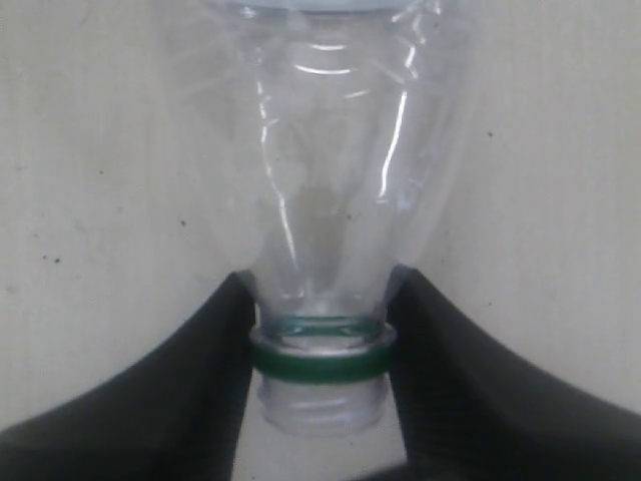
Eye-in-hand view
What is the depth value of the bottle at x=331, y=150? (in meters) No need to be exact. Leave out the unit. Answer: 0.14
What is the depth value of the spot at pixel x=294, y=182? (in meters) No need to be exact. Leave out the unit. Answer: 0.14
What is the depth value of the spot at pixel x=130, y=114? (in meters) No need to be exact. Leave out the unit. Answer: 0.15
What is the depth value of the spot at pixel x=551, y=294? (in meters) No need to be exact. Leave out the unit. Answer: 0.14
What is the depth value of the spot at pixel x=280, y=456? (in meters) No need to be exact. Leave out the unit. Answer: 0.15
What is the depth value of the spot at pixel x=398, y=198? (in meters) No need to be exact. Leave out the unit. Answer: 0.14
